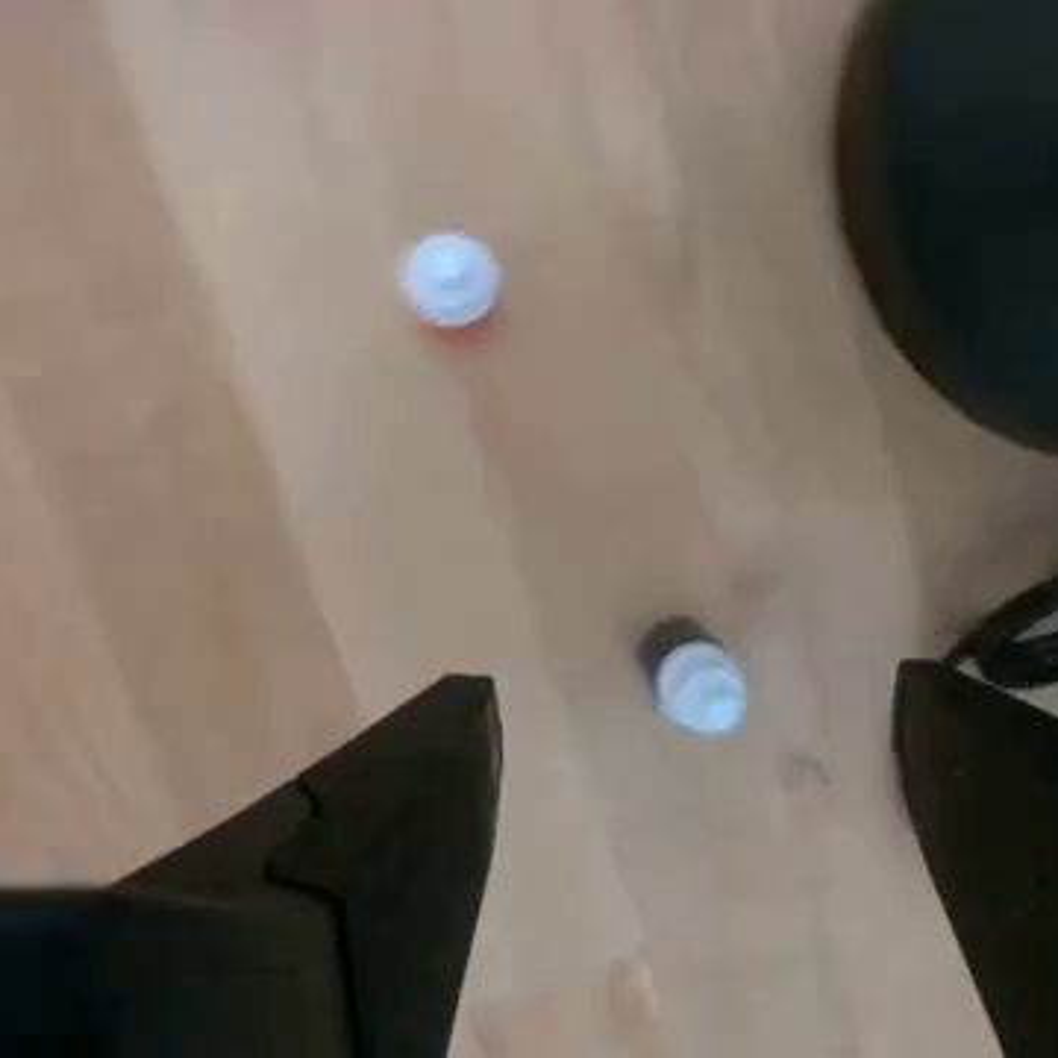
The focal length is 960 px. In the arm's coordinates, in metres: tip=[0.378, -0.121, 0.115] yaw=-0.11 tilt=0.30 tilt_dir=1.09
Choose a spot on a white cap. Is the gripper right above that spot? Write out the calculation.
White cap: at (692, 683)
Where the gripper would land: (602, 573)
Offset right in the picture ~ 0.015 m
Offset up in the picture ~ -0.018 m
Picture right, in the arm's axes = (cos(yaw), sin(yaw)) = (cos(-0.11), sin(-0.11)) = (0.994, -0.110)
Picture up, in the arm's axes = (-sin(yaw), cos(yaw)) = (0.110, 0.994)
Move = offset right * picture right + offset up * picture up = 0.015 * (0.994, -0.110) + (-0.018) * (0.110, 0.994) = (0.013, -0.020) m
Target = tip + move = (0.378, -0.121) + (0.013, -0.020) = (0.391, -0.141) m
Distance to move = sqrt(0.013**2 + (-0.020)**2) = 0.024 m
Lined up (within 0.02 m)? 0.024 >= 0.02, so no
